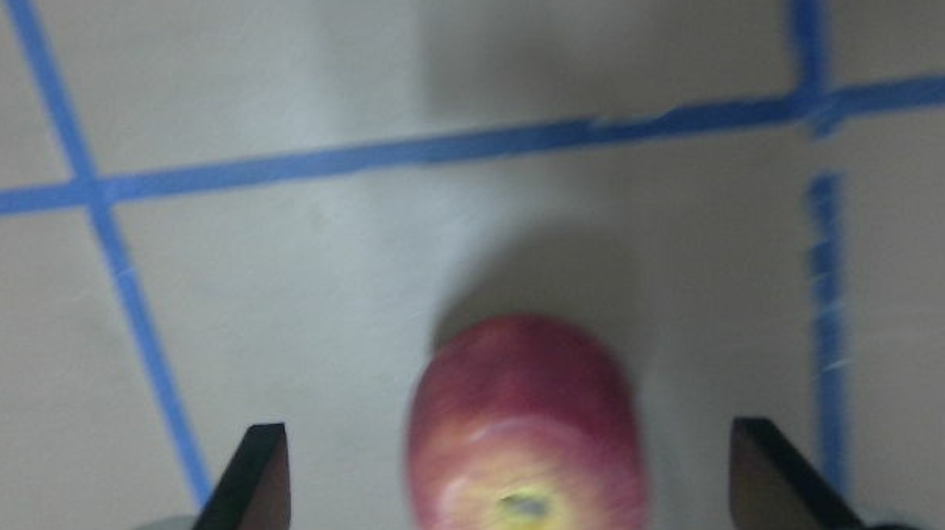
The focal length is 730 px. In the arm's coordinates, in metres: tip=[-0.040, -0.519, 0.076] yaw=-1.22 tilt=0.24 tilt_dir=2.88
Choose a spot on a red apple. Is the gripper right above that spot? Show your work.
Red apple: pixel (526, 440)
Spot straight below the gripper: (522, 267)
Error right in the picture ≈ 0.004 m
Error up in the picture ≈ -0.025 m
Picture right, in the arm's axes = (cos(yaw), sin(yaw)) = (cos(-1.22), sin(-1.22)) = (0.344, -0.939)
Picture up, in the arm's axes = (-sin(yaw), cos(yaw)) = (0.939, 0.344)
Move = error right × picture right + error up × picture up = 0.004 × (0.344, -0.939) + (-0.025) × (0.939, 0.344) = (-0.022, -0.012) m
Target = tip + move = (-0.040, -0.519) + (-0.022, -0.012) = (-0.062, -0.531) m
Length of the move = √((-0.022)² + (-0.012)²) = 0.025 m
Lined up (within 0.02 m)? 0.025 ≥ 0.02, so no
